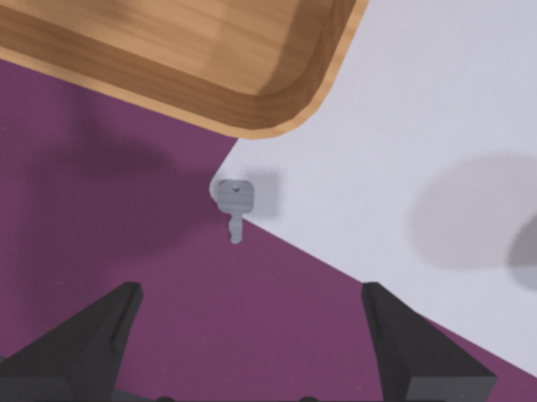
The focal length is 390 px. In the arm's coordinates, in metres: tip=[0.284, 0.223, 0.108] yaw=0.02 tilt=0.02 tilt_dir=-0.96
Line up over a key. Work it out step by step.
Key: pixel (235, 204)
Where the gripper would land: (259, 172)
Gap right in the picture: about -0.014 m
Gap up in the picture: about -0.019 m
Picture right, in the arm's axes = (cos(yaw), sin(yaw)) = (cos(0.02), sin(0.02)) = (1.000, 0.020)
Picture up, in the arm's axes = (-sin(yaw), cos(yaw)) = (-0.020, 1.000)
Move = gap right * picture right + gap up * picture up = -0.014 * (1.000, 0.020) + (-0.019) * (-0.020, 1.000) = (-0.014, -0.019) m
Goal = tip + move = (0.284, 0.223) + (-0.014, -0.019) = (0.270, 0.204) m
Length of the move = sqrt((-0.014)^2 + (-0.019)^2) = 0.024 m
Lined up to begin with (within 0.02 m)? 0.024 >= 0.02, so no
